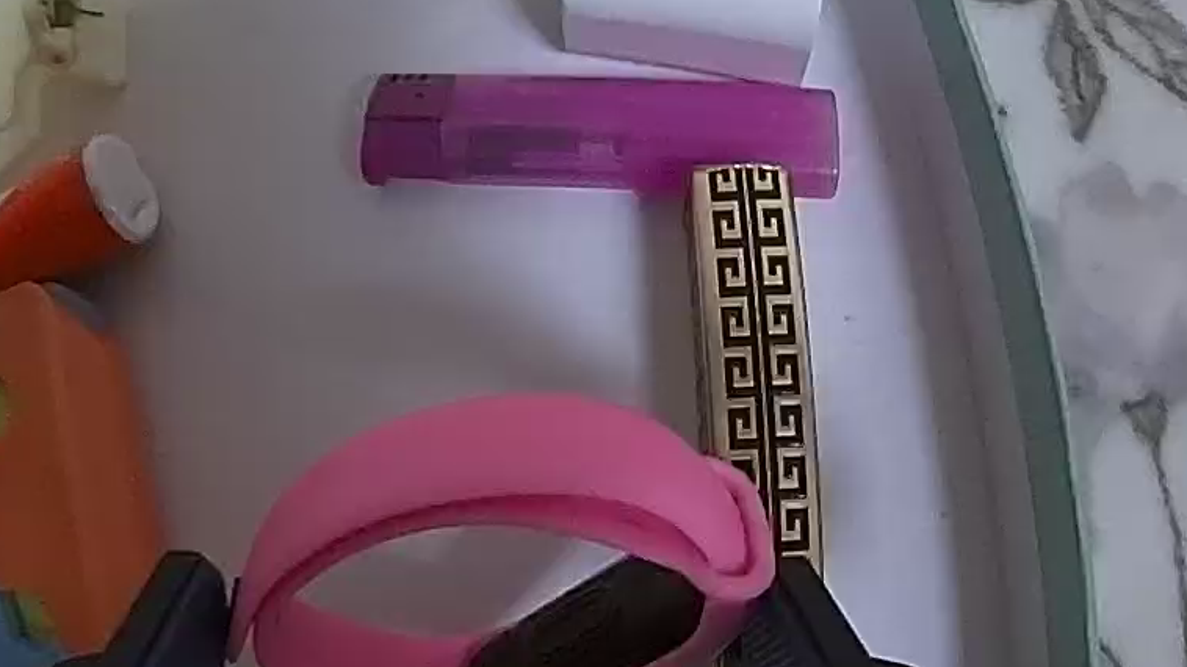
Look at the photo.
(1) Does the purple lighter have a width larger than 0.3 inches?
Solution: yes
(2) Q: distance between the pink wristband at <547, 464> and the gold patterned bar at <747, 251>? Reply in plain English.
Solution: 2.2 inches or so.
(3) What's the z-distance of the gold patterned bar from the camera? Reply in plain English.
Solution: 5.3 inches from the camera.
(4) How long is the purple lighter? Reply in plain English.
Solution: It's about 3.1 inches long.
